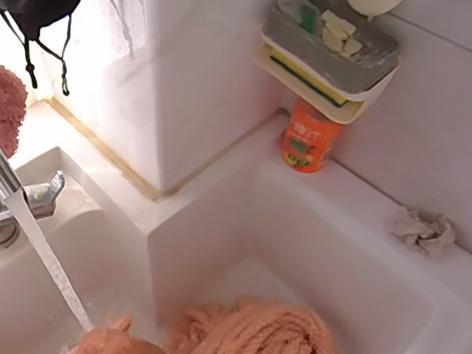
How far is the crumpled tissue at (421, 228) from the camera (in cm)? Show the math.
Edge pixels: (387, 224), (455, 240)
Actual size ≈ 8.3 cm
Size in the image = √((455 - 387)² + (240 - 224)²) = 70 px
Focal length ≈ 450 px
Distance = focal length × actual size / size in the image = 450 × 8.3 / 70 = 53.4 cm
